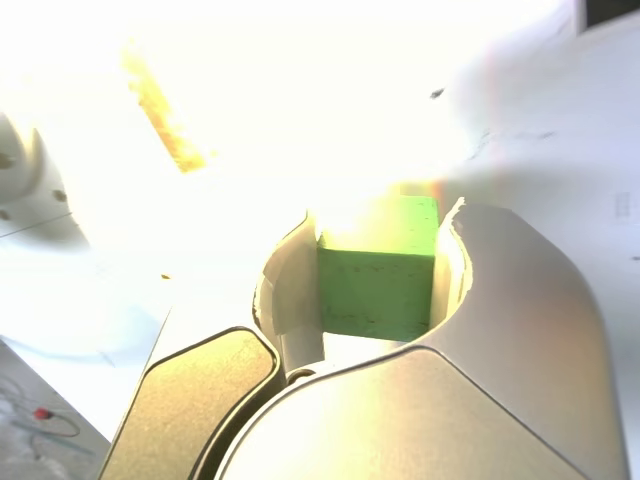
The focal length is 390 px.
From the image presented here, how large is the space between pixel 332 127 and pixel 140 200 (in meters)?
0.125

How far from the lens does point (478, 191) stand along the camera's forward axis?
7.05 inches

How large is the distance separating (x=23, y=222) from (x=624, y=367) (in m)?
0.382

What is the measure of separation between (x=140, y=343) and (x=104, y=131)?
0.580 ft

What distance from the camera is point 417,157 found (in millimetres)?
177

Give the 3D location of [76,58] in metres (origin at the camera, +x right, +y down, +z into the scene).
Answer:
(-0.117, -0.088, 0.187)

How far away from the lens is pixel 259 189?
20.6cm

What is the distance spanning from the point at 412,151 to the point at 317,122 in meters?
0.045

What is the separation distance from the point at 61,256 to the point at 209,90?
17.8cm

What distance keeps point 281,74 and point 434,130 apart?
2.80 inches

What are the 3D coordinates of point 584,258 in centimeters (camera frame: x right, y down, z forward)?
(12.8, 0.9, 18.5)

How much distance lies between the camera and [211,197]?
215 mm

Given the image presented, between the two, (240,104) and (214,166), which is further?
(214,166)

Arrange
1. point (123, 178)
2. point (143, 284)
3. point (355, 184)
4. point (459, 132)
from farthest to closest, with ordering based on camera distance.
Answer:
point (143, 284)
point (123, 178)
point (355, 184)
point (459, 132)

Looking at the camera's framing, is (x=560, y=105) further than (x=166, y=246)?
No

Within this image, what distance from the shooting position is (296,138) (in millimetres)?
185

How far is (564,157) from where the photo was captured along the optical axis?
0.533 feet

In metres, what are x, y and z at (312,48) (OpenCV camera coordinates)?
(-0.002, -0.080, 0.162)

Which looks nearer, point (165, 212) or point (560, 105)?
point (560, 105)

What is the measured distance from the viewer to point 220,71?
175 millimetres

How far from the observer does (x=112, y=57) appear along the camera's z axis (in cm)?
18.3

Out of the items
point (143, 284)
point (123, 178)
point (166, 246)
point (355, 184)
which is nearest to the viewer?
point (355, 184)

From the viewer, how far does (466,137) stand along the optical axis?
0.548 feet
